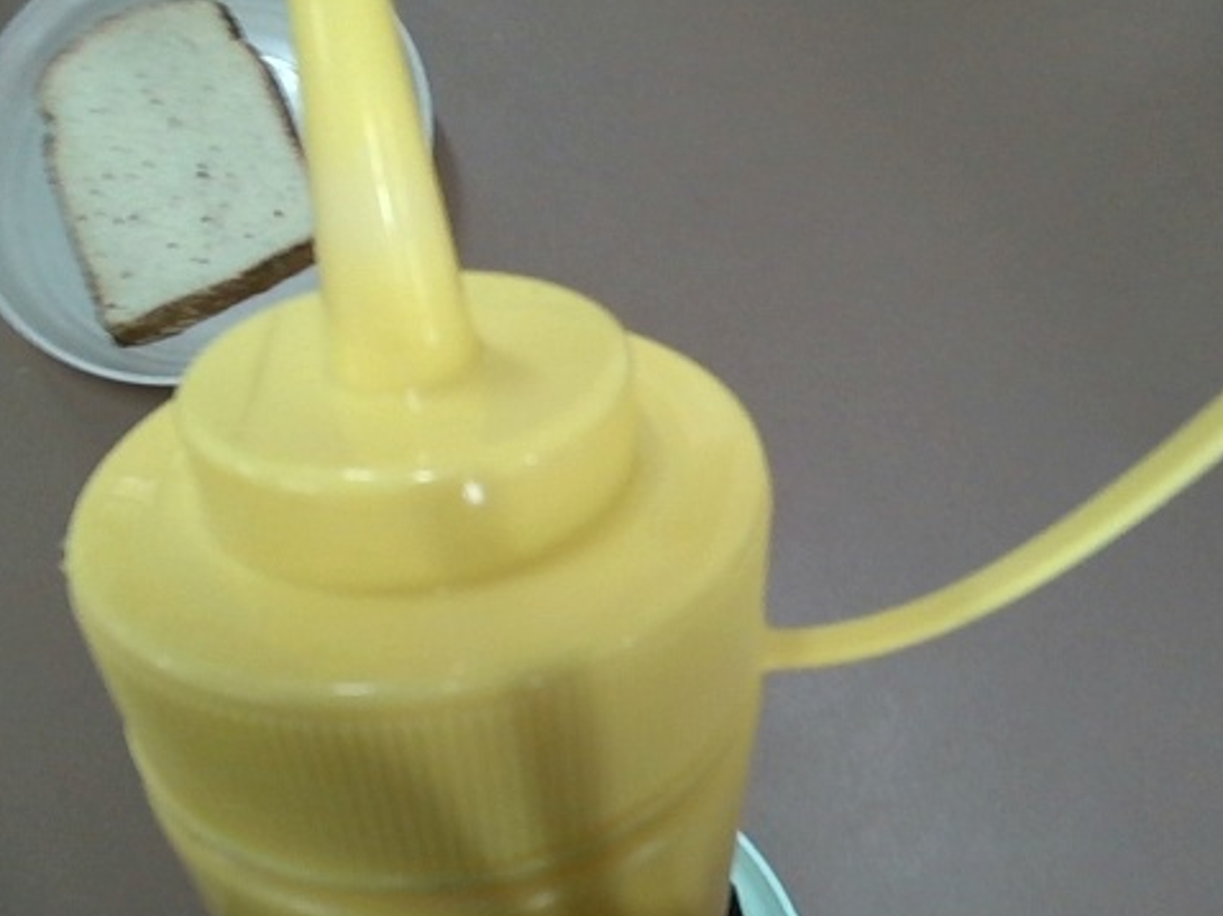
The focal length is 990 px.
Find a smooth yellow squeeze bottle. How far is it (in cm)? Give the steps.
Location: (418, 576)
Edge pixels: (67, 552), (762, 580)
Apparent span = sqrt((762 - 67)**2 + (580 - 552)**2) = 696 px
Actual span ~ 5.3 cm
Depth = focal length * actual span / apparent span = 990 * 5.3 / 696 = 7.5 cm
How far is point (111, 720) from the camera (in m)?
0.393
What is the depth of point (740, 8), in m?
0.420
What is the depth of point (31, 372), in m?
0.418
